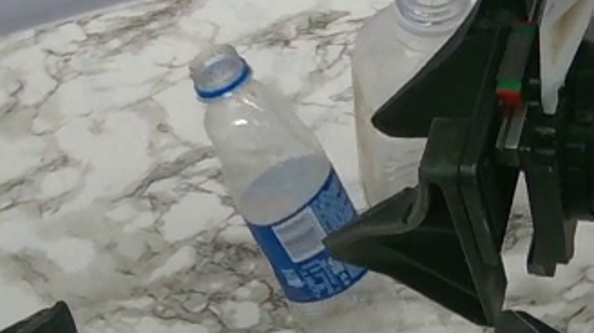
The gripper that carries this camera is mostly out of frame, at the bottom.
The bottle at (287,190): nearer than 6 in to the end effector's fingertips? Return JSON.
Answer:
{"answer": false}
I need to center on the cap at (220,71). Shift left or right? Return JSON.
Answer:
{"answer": "left"}
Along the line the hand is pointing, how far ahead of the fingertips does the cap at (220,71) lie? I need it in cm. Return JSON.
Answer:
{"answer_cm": 21.9}
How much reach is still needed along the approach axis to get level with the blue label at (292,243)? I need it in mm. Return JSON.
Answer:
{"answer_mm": 183}
